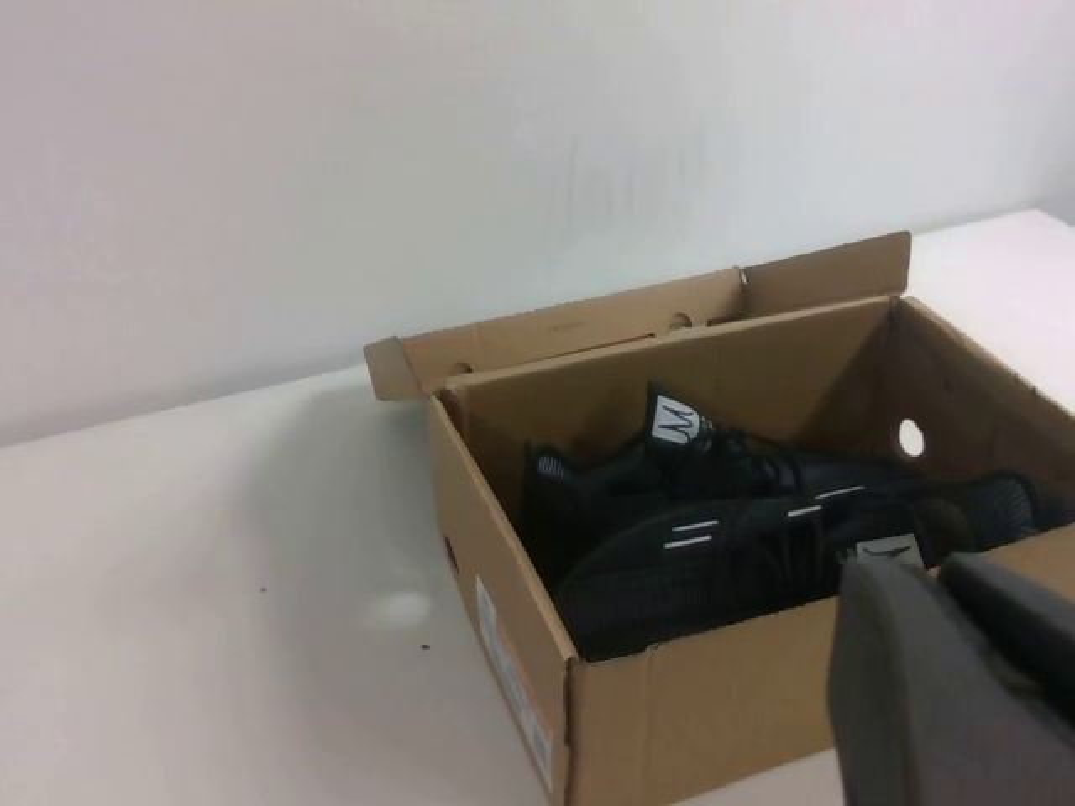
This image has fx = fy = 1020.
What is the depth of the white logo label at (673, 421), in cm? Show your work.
Actual size ≈ 2.6 cm
Edges: (654, 415), (698, 429)
Apparent size = √((698 - 654)² + (429 - 415)²) = 46 px
Depth = focal length · actual size / apparent size = 1020 · 2.6 / 46 = 57.7 cm
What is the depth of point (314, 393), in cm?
77.2
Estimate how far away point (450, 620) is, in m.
0.59
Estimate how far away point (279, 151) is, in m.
0.68
